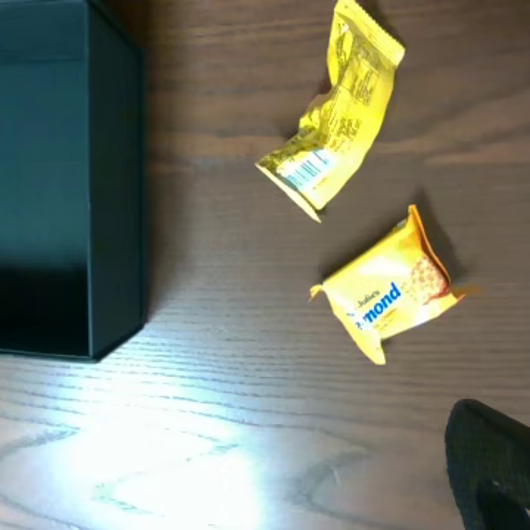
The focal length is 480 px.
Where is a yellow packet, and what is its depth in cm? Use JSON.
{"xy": [390, 292], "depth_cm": 26.5}
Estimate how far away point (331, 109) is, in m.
0.249
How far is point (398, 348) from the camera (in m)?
0.293
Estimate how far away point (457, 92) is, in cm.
27.3
